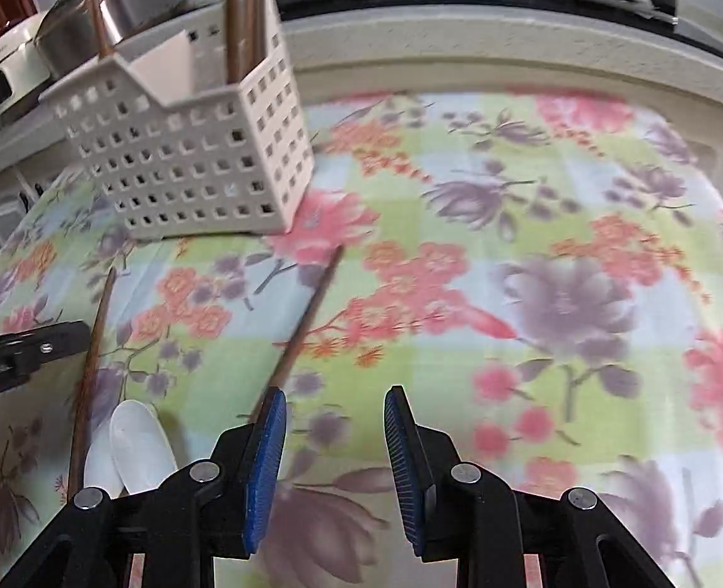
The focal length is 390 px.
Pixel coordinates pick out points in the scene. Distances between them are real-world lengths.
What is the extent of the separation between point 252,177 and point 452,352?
0.148m

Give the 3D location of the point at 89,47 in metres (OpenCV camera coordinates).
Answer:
(-0.479, -0.454, 0.468)

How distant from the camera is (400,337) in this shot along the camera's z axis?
192mm

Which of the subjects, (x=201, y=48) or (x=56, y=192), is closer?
(x=201, y=48)

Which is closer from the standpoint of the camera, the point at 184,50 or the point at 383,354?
the point at 383,354

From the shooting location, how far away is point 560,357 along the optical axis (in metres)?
0.171

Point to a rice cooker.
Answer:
[15,64]

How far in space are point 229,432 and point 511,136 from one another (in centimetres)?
31.6

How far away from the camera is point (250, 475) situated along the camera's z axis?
0.251 ft

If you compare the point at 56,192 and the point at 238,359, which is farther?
the point at 56,192

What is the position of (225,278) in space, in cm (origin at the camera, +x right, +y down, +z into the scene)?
(-8.6, -1.0, 23.7)

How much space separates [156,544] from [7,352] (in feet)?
0.450

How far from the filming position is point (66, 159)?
450 mm

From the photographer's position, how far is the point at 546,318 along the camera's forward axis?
0.186 meters

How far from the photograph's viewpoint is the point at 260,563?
129mm

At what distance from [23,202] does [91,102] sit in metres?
0.620

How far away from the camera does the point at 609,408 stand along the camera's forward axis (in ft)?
0.490

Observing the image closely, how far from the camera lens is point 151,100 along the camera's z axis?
0.572 feet
